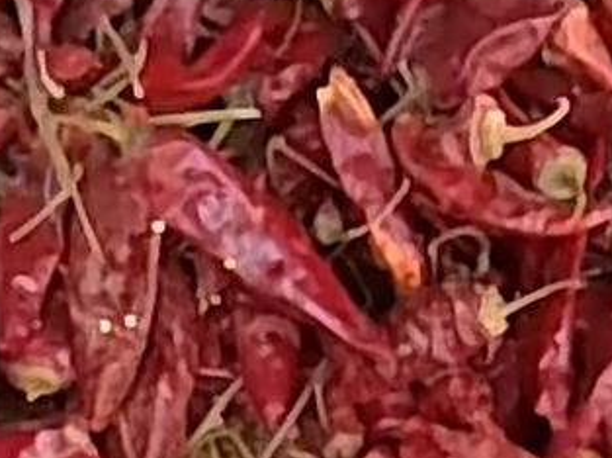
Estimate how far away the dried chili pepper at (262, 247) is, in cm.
50.5
